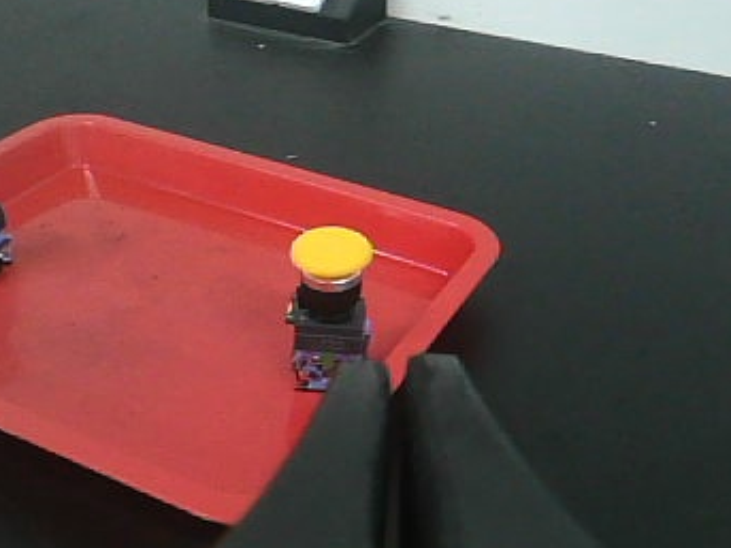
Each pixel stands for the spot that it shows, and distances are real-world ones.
The segment joining point x=538, y=129 and point x=395, y=265 has a length of 22.8 centimeters.
The segment joining point x=659, y=293 and point x=504, y=527 has a length of 55.0 centimeters.
The segment joining point x=103, y=303 and point x=265, y=504 has a length of 51.1 centimeters.
Of point x=538, y=129 and point x=47, y=427, the camera is farther from point x=538, y=129.
From the camera's viewpoint, the farther of point x=659, y=293 and point x=504, y=527 is point x=659, y=293.
In camera coordinates, point x=103, y=303 has a depth of 58.1 centimeters.
Seen from the camera, point x=395, y=265 lies at a depth of 62.4 centimeters.
Seen from the camera, point x=265, y=504 lies at a depth of 8.8 centimeters.
